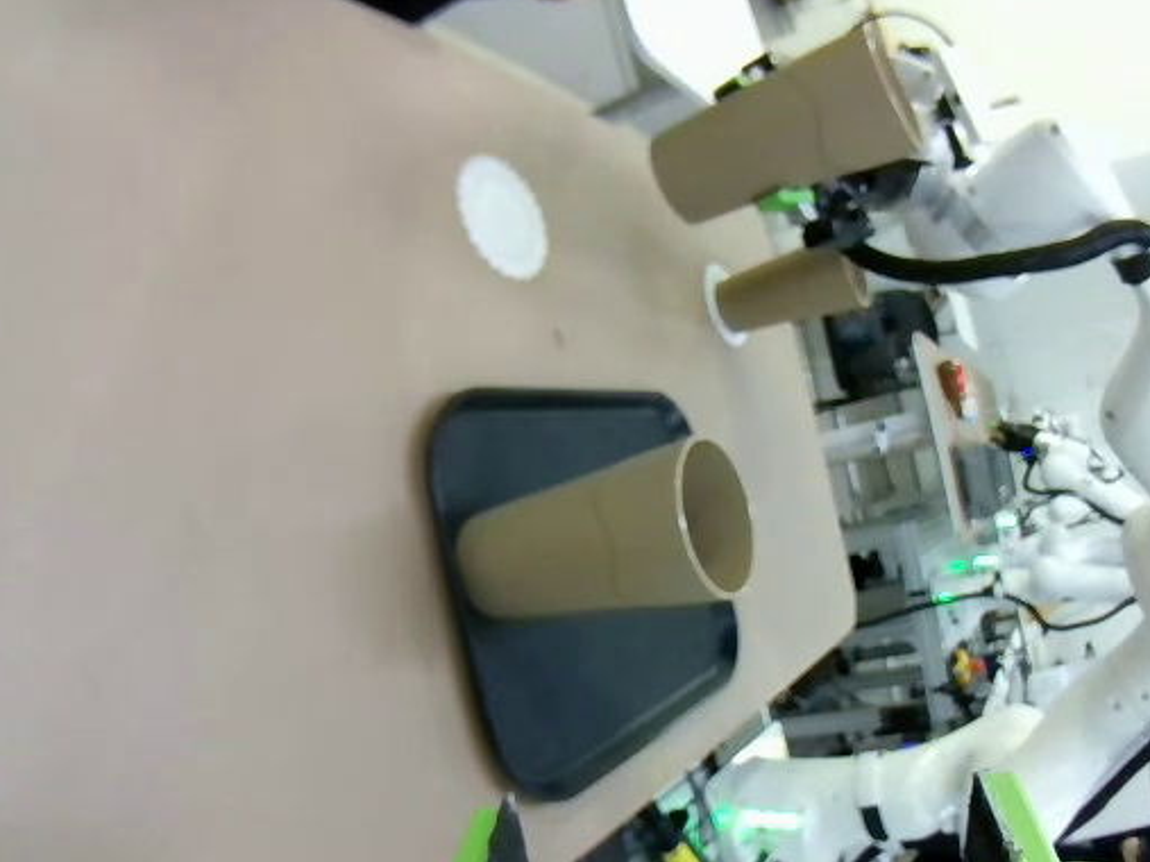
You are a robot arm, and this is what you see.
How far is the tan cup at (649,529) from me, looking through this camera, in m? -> 0.392 meters
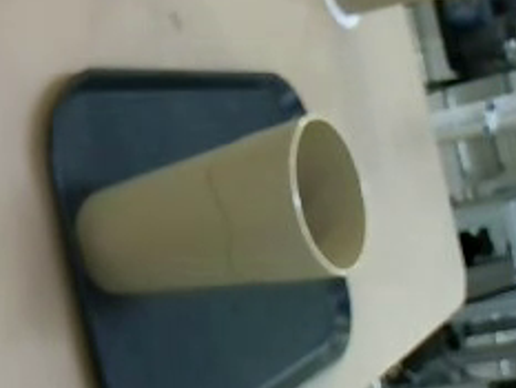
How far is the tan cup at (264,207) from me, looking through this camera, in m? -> 0.392 meters
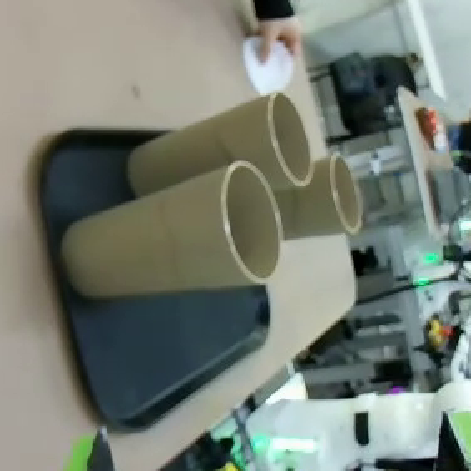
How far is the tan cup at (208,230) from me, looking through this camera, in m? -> 0.387 meters
